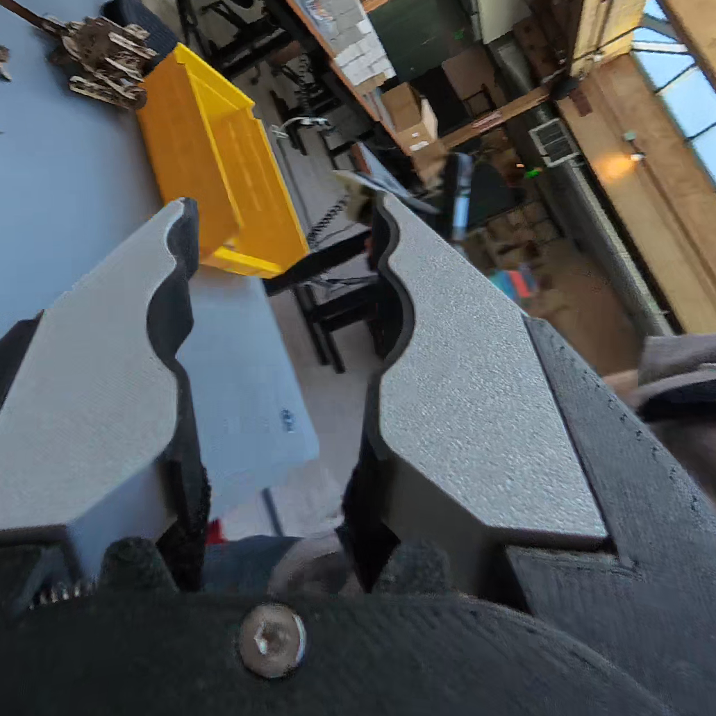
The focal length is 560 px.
Pixel (328,121) is farther from the camera than pixel (467,309) by 4098 millimetres.
From where the picture was taken, pixel (481,508) is about 71 millimetres away.
The range from the camera to pixel (498,404) is 83 millimetres.
The real-world distance between pixel (328,121) and pixel (193,96) is approximately 3882 millimetres.
Straight-line distance, pixel (481,508) to pixel (498,404): 17 millimetres.
Along the camera's viewing axis, pixel (386,232) is 117 millimetres out.
